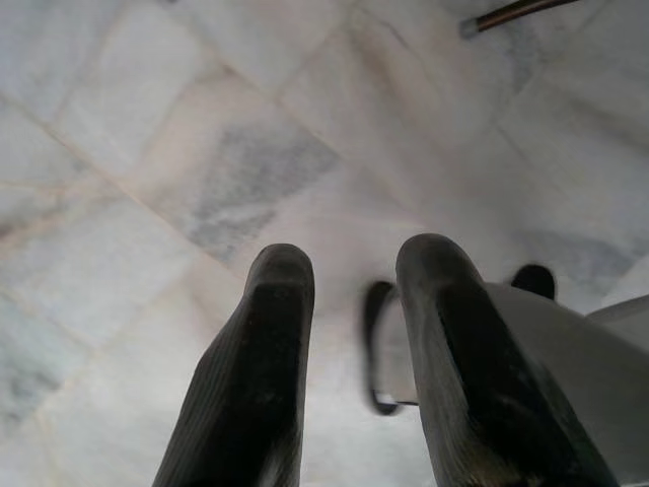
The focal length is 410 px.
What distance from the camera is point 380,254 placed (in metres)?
0.644

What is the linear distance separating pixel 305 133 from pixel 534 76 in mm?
373

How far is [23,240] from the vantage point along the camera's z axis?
64.7 cm

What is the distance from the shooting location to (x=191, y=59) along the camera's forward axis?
2.120 feet

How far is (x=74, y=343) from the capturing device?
2.128 ft

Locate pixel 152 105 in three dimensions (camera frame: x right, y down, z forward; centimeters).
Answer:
(-27.3, -21.2, 64.6)

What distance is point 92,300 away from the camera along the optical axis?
64.8 cm

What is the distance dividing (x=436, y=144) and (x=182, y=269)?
444 mm

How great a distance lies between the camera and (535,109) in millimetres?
646

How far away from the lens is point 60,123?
64.7 cm

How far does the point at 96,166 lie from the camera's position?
647 millimetres

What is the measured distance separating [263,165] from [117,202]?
9.34 inches

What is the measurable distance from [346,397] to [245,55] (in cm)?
55.8

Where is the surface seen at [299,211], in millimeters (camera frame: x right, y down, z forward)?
(-42, -45, 644)

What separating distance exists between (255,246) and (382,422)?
1.120 ft

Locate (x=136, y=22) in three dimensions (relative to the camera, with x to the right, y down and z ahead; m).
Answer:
(-0.300, -0.343, 0.648)

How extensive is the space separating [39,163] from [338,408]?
60.7cm

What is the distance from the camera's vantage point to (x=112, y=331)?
2.127 ft
